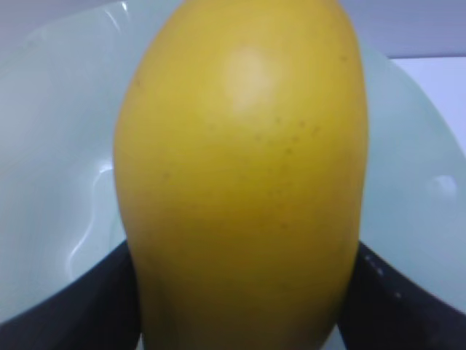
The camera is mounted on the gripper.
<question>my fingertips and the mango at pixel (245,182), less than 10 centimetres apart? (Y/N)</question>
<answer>Y</answer>
